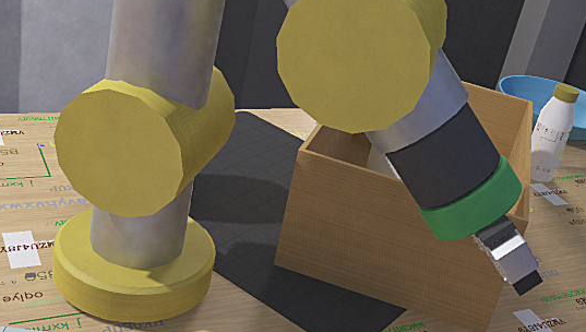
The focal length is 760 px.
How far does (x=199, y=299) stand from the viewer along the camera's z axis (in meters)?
0.627

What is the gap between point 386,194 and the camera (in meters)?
0.638

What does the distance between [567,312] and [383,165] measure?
23.5cm

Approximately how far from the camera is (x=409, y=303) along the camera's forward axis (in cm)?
67.5

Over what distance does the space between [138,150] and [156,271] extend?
117 millimetres

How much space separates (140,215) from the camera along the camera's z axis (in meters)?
0.557

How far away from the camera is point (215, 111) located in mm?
581

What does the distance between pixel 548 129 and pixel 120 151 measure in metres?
0.598

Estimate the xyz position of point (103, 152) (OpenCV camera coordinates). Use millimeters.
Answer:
(-133, -10, 543)

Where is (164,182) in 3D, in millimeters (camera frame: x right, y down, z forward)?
(-90, 12, 539)

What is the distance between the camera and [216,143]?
1.945ft

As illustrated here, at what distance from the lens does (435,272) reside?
655 mm

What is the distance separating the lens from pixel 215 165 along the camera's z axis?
2.769 feet
